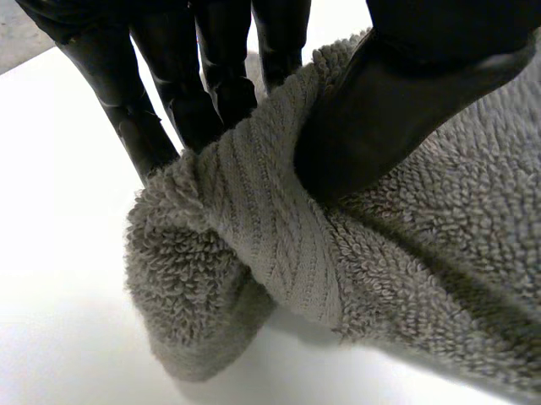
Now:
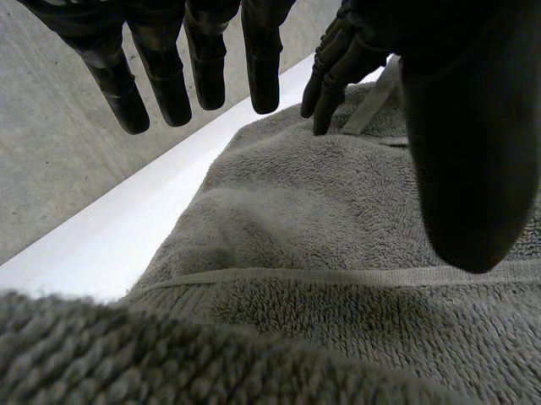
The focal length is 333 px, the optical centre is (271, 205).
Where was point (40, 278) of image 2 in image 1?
[39, 93]
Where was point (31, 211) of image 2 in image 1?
[21, 26]
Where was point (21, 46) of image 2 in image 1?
out of view
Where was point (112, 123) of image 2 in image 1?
out of view
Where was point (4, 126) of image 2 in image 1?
out of view
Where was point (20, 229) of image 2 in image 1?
[11, 43]
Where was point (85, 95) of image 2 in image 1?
out of view
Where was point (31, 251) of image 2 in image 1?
[25, 69]
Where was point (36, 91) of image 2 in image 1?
out of view
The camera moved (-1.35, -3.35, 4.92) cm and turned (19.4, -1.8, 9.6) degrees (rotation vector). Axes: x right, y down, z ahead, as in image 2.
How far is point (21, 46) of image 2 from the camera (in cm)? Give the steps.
Same point in image 1: out of view, so can't triangulate
Depth by eye ≈ 46.7 cm
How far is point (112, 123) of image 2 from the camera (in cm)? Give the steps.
Same point in image 1: out of view, so can't triangulate
Depth by eye ≈ 55.8 cm
